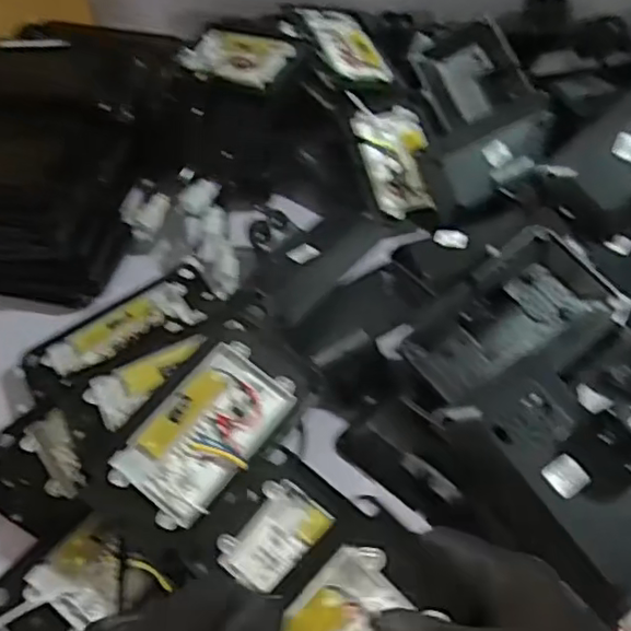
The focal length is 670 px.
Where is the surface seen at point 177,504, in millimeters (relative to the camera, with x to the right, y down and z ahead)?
(-84, 115, 406)

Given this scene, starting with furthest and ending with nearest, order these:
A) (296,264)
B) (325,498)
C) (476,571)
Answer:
1. (296,264)
2. (325,498)
3. (476,571)

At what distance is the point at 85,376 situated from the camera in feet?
1.506

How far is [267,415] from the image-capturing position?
0.437m

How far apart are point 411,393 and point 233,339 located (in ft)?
0.432

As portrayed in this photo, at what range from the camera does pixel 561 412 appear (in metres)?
0.434

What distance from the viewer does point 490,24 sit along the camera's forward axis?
706 mm

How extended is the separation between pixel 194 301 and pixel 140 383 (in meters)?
0.097

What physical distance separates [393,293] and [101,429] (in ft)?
0.797

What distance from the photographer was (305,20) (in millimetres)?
757

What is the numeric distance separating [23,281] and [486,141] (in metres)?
0.447

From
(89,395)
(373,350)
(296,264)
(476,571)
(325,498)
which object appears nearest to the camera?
(476,571)

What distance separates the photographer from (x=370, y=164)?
66.1cm

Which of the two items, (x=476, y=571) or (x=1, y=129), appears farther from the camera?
(x=1, y=129)

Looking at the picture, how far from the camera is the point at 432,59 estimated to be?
0.726 m

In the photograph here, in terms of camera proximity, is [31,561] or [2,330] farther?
[2,330]

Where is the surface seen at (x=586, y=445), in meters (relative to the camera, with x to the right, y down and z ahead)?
(0.163, 0.078, 0.411)

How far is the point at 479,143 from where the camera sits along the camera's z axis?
62.2 cm

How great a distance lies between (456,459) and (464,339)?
100 millimetres

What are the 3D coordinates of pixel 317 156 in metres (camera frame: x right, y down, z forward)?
(0.002, -0.157, 0.668)

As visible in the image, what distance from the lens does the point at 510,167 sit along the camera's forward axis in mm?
627

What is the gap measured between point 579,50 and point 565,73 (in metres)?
0.030

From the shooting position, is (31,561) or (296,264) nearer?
(31,561)
